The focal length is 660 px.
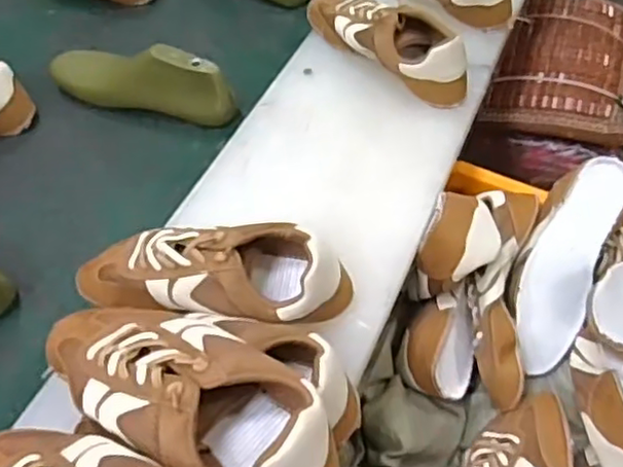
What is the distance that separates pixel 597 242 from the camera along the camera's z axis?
0.689 metres

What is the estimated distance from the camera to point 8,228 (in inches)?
30.57

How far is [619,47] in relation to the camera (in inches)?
39.88

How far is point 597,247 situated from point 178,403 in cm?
47.3

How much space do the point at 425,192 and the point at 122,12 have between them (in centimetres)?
58.8

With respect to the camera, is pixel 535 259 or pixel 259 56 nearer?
pixel 535 259

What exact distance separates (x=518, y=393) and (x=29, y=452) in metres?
0.438

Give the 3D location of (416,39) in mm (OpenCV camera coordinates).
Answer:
(130, -239, 787)

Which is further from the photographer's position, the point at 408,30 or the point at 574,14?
the point at 574,14

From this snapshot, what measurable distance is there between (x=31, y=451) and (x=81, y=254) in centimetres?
30.5

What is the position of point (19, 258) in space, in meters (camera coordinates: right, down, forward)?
(-0.305, 0.023, 0.744)

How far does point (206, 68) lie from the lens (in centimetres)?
78.6

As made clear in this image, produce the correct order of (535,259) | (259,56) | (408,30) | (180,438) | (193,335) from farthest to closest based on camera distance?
(259,56)
(408,30)
(535,259)
(193,335)
(180,438)

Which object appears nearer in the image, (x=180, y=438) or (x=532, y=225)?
(x=180, y=438)

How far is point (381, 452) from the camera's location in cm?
67.8

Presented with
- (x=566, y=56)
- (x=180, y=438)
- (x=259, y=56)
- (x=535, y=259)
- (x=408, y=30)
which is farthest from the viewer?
(x=566, y=56)

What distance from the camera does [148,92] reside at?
0.818m

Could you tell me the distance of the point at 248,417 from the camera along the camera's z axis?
1.629 ft

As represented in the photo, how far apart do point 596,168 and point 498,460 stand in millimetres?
319

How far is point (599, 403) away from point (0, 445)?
480 millimetres

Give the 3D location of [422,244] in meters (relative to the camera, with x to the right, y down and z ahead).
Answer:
(0.113, 0.010, 0.661)

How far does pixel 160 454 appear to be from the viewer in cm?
43.2

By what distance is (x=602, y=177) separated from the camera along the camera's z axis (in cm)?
68.9
